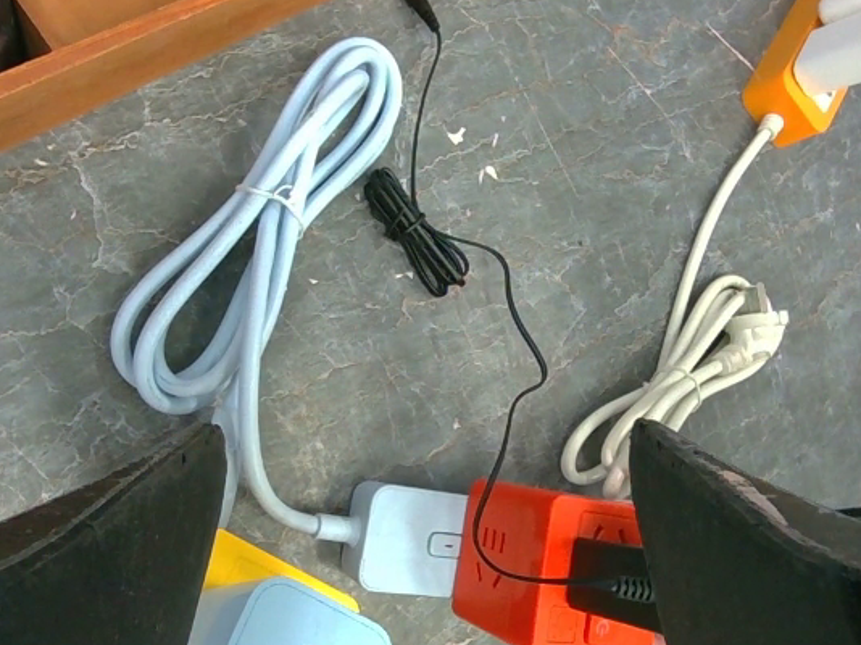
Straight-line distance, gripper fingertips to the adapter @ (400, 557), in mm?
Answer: 155
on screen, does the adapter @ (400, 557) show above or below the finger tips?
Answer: below
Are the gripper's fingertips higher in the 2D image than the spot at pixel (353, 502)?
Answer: yes
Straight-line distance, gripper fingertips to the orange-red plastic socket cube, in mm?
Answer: 126
